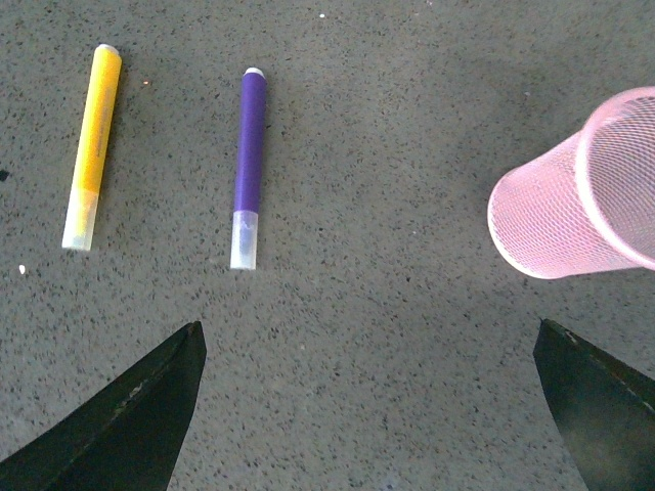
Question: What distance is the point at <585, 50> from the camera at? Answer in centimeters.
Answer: Depth: 30.6 centimeters.

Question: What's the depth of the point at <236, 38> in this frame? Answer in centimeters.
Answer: About 27.9 centimeters from the camera.

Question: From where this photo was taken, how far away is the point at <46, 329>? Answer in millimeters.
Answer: 234 millimeters or so.

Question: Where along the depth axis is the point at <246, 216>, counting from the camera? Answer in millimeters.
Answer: The point at <246, 216> sits about 245 millimeters away.

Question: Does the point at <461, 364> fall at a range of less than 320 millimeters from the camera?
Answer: Yes.

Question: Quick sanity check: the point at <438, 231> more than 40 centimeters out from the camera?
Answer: No.

